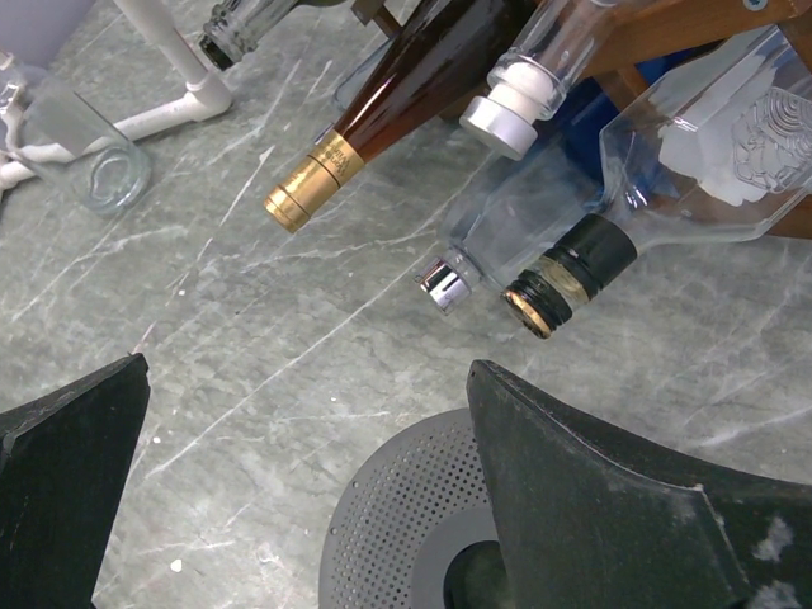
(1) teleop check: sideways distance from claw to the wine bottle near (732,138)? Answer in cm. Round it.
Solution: Right 16 cm
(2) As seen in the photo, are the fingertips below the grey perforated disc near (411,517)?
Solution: No
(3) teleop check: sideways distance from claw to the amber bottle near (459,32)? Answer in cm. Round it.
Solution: Right 8 cm
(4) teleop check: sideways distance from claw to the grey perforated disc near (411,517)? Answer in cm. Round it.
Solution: Right 5 cm
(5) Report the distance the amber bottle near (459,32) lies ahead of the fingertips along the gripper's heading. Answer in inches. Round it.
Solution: 9 in
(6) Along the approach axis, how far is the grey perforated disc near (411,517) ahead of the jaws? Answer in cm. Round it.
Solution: 3 cm
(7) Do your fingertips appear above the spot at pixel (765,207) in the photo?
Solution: No
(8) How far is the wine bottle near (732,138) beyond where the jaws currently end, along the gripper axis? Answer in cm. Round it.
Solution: 11 cm
